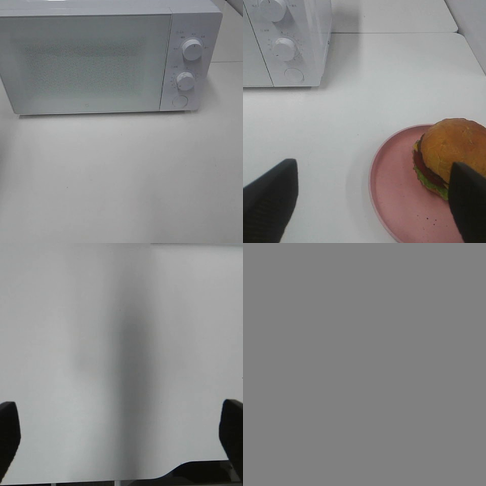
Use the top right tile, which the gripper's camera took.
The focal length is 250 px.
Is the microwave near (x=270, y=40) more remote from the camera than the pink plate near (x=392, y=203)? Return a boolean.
True
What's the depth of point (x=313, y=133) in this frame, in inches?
Around 18.0 inches
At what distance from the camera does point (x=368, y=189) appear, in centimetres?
Around 35.1 centimetres
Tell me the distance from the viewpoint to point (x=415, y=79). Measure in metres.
Around 0.556 metres
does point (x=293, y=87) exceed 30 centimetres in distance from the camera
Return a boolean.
True
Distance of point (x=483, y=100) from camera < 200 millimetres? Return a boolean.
False
